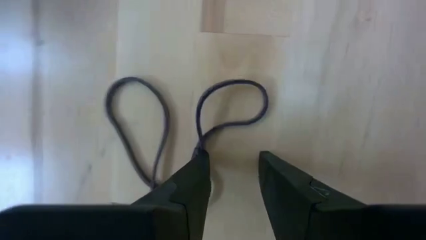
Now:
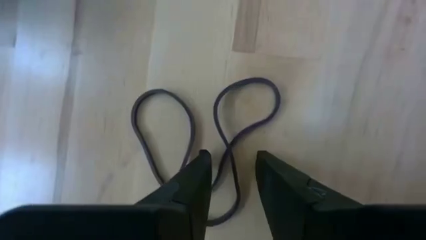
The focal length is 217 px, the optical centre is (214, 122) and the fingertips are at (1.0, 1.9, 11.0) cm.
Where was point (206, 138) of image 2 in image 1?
[180, 126]
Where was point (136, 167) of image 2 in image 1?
[114, 155]
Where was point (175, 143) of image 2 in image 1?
[150, 131]
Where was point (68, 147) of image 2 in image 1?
[43, 142]
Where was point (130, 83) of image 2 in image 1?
[101, 73]
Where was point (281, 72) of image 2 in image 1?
[251, 54]
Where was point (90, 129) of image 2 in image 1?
[64, 122]
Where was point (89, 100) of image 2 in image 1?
[61, 92]
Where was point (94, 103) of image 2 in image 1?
[66, 95]
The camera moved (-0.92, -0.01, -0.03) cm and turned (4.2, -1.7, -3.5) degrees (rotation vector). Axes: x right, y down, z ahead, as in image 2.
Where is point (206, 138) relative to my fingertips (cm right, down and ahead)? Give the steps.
In image 1: (180, 126)
Lens distortion: small
Corrected for the turn = (180, 126) rotated by (-4.2, 1.7, 3.5) degrees = (186, 140)
Shift in x = 186 - 206 = -20 px
Pixels from centre = 186 - 214 = -28 px
Depth = (focal length * move right - pixels from centre * move ahead) / shift = (217 * (-0.92) - (-28) * (-0.03)) / (-20) = (-199.64 - 0.84) / (-20) = -200.48 / (-20) = 10.0 cm
Right of the camera = (x - centre x) * depth / focal length = (206 - 214) * 10.0 / 217 = -0.4 cm
Down from the camera = (y - centre y) * depth / focal length = (138 - 122) * 10.0 / 217 = 0.7 cm
From the fingertips = (right, down, depth) - fingertips = (-0.4, 0.7, 10.0) - (1.0, 1.9, 11.0) = (-1.4, -1.2, -1.0) cm
Would closing now pinch that exact spot? maybe
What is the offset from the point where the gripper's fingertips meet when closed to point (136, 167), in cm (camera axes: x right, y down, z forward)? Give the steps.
In image 1: (114, 155)
Lens distortion: small
Corrected for the turn = (114, 155) rotated by (-4.2, 1.7, 3.5) degrees = (118, 165)
Shift in x = 118 - 136 = -18 px
Pixels from centre = 118 - 214 = -96 px
Depth = (focal length * move right - pixels from centre * move ahead) / shift = (217 * (-0.92) - (-96) * (-0.03)) / (-18) = (-199.64 - 2.88) / (-18) = -202.52 / (-18) = 11.3 cm
Right of the camera = (x - centre x) * depth / focal length = (136 - 214) * 11.3 / 217 = -4.1 cm
Down from the camera = (y - centre y) * depth / focal length = (167 - 122) * 11.3 / 217 = 2.3 cm
From the fingertips = (right, down, depth) - fingertips = (-4.1, 2.3, 11.3) - (1.0, 1.9, 11.0) = (-5.1, 0.4, 0.3) cm
Would closing now pinch that exact spot? no
